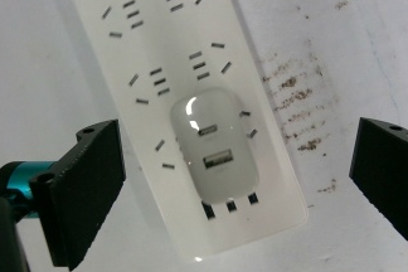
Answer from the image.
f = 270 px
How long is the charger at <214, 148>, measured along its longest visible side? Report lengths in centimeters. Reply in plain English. close to 6.7 cm
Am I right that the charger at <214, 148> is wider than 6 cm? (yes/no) No.
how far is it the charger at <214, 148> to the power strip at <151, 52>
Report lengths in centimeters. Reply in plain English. roughly 6.7 cm
